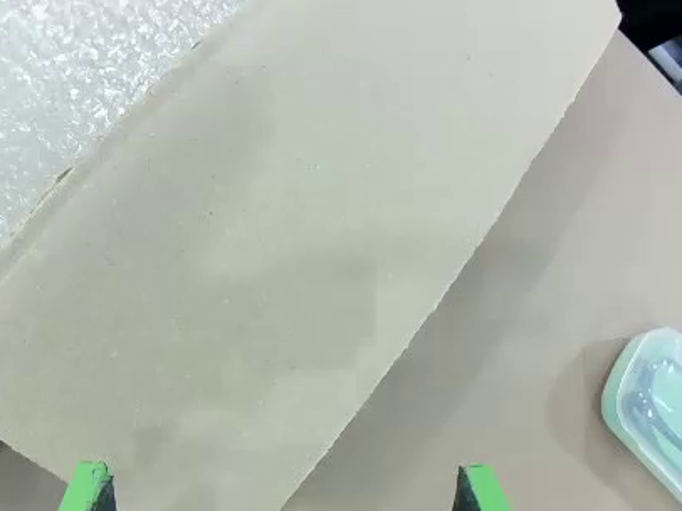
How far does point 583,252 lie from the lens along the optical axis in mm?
289

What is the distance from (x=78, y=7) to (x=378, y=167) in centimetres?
16.1

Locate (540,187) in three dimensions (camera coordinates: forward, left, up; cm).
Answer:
(28.8, -9.8, 3.4)

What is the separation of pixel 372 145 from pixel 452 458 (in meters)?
0.144

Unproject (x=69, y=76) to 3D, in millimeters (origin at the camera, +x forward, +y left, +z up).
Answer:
(234, 114, 78)

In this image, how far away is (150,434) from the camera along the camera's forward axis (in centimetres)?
16.3

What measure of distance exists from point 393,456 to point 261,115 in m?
0.155

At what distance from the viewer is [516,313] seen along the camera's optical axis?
27.3 cm

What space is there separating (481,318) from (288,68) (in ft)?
0.495

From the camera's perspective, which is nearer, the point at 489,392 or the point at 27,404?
the point at 27,404

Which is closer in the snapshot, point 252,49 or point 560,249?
point 252,49

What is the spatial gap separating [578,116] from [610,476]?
0.613 feet

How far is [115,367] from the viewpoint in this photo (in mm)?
153

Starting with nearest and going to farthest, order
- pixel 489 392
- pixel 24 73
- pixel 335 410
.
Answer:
pixel 335 410, pixel 24 73, pixel 489 392

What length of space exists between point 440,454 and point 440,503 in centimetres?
2.2

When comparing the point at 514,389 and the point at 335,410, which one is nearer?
the point at 335,410

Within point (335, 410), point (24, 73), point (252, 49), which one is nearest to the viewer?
point (252, 49)

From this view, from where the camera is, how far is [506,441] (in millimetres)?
262

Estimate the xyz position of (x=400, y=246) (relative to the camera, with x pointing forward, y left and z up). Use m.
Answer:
(0.204, -0.020, 0.003)

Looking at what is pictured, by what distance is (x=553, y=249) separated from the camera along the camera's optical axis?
28.4 cm

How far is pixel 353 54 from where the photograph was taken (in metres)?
0.181

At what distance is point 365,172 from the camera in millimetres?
191

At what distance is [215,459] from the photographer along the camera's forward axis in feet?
0.582
